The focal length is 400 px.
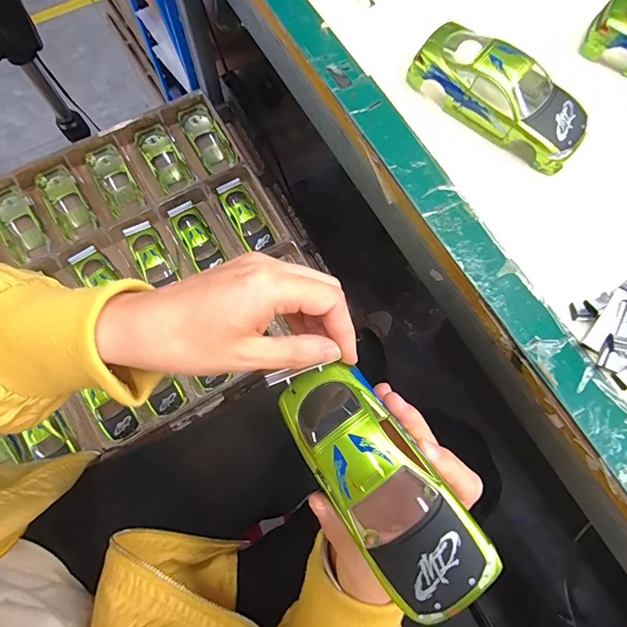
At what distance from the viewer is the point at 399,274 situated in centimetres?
103.8

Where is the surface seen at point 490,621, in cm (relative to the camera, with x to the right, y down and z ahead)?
(34.5, 60.3, 78.5)

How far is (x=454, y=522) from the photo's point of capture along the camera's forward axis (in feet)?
0.59

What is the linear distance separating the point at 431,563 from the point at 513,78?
0.29m

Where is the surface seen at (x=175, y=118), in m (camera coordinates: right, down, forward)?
(-0.233, -0.330, 0.680)

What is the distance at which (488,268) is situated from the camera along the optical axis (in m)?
0.26

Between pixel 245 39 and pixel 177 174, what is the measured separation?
298 mm

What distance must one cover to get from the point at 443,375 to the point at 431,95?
85.4 centimetres

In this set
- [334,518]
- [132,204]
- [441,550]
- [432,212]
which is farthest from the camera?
[132,204]

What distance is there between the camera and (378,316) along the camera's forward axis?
0.84 metres

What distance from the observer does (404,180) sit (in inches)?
10.88

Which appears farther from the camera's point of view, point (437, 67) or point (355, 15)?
point (355, 15)

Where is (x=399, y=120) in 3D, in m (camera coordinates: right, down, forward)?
(0.062, -0.140, 0.292)

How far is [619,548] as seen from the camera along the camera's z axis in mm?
256

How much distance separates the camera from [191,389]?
1.935 feet

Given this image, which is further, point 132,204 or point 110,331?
point 132,204

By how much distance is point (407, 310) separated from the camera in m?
1.02

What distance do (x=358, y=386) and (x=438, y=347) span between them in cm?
89.3

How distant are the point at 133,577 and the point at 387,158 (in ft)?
1.10

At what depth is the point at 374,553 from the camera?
18.4 cm

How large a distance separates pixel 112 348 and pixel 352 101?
23.7 cm

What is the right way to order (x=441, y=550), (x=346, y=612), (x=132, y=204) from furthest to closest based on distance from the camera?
(x=132, y=204) → (x=346, y=612) → (x=441, y=550)

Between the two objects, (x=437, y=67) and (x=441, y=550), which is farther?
(x=437, y=67)
